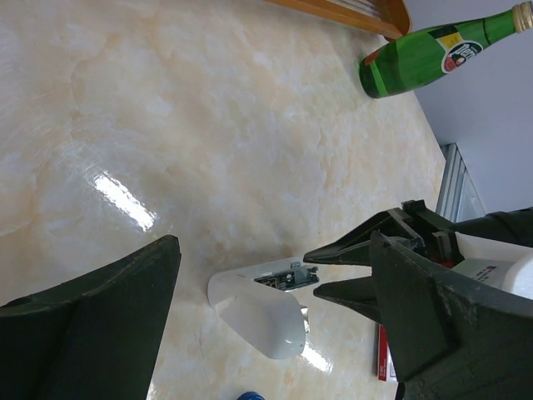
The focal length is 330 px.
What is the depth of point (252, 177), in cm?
29.0
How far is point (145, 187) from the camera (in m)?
0.221
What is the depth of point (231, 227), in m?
0.267
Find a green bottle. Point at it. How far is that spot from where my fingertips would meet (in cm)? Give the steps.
Where the fingertips would meet: at (272, 242), depth ≈ 14.9 cm
Green bottle: at (426, 54), depth ≈ 38.5 cm
Forward = object depth - fingertip depth = 38.5 - 14.9 = 23.6 cm
Right of the fingertips ≈ 18.6 cm
Down from the fingertips ≈ -19.4 cm
Straight-line distance = √(forward² + right² + down²) = √(23.6² + 18.6² + (-19.4)²) = 35.8 cm
